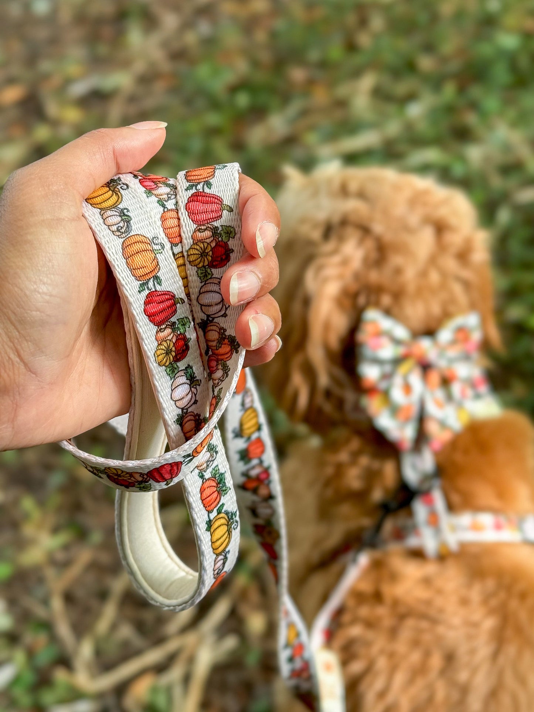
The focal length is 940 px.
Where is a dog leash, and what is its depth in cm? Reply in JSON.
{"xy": [188, 399], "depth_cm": 43.9}
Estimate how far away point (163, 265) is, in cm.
42.9
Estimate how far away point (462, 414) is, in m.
0.621
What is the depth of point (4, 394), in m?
0.438
